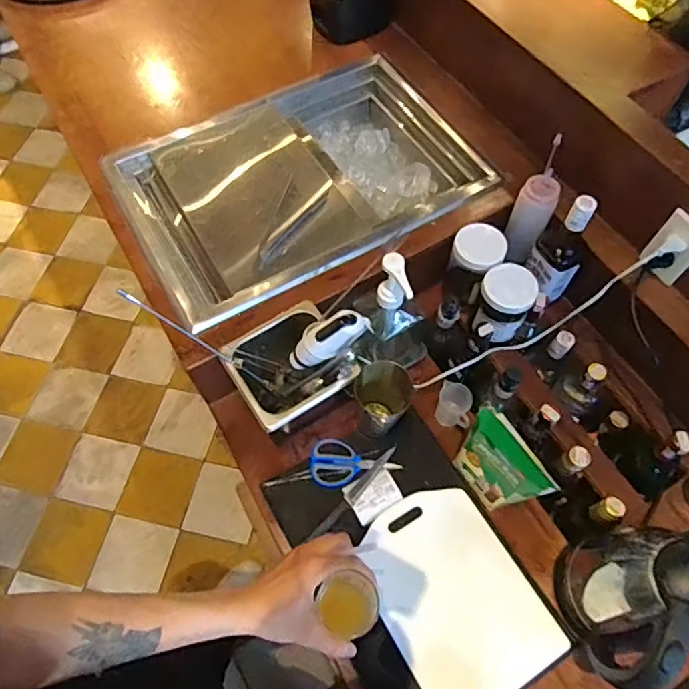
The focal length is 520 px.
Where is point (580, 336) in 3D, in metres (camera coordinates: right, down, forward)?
(0.442, -0.014, 0.981)

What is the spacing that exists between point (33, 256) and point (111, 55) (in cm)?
108.8

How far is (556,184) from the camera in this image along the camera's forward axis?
87.9 cm

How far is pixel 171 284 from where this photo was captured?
870mm

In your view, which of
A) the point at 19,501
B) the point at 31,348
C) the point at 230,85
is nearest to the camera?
the point at 230,85

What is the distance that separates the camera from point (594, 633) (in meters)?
0.73

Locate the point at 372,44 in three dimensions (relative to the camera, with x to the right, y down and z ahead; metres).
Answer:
(0.061, -0.662, 1.157)

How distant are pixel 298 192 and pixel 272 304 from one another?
0.27m

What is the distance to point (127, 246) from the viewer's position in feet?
3.03

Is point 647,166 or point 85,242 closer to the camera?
point 647,166

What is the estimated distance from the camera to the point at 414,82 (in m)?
1.13

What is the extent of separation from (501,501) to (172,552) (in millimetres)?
1041

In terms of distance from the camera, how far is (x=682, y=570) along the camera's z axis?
606mm

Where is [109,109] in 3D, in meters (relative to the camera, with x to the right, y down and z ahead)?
(-0.485, -0.485, 1.081)

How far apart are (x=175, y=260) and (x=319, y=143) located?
44.5 centimetres

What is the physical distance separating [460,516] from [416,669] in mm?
223

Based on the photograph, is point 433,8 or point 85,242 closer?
point 433,8

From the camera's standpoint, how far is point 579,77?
0.96 m

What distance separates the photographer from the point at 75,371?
68.91 inches

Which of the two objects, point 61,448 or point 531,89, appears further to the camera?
point 61,448

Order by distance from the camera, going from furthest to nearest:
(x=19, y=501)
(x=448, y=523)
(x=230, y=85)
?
(x=19, y=501)
(x=230, y=85)
(x=448, y=523)

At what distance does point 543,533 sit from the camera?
82.2 cm

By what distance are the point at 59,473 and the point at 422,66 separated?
4.896 ft
